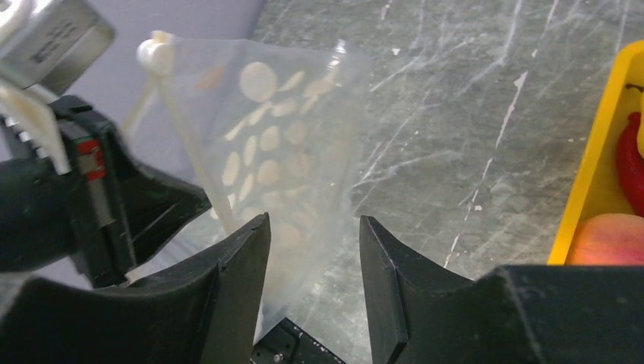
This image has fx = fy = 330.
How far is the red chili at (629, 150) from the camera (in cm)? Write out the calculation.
Real span ≈ 9.0 cm
Edge pixels: (629, 114), (629, 203)
Span in pixels = 203 - 114 = 89 px
Depth = focal length × real span / span in pixels = 330 × 9.0 / 89 = 33.4 cm
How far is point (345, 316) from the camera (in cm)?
44.8
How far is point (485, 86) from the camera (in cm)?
41.8
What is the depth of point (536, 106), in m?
0.384
